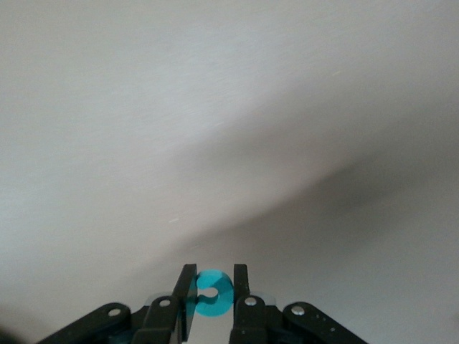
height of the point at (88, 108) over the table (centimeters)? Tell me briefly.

It's 0.0 centimeters up.

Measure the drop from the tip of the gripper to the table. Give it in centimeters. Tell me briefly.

I'd estimate 6.3 centimeters.

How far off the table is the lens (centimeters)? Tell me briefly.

It's 20.8 centimeters up.

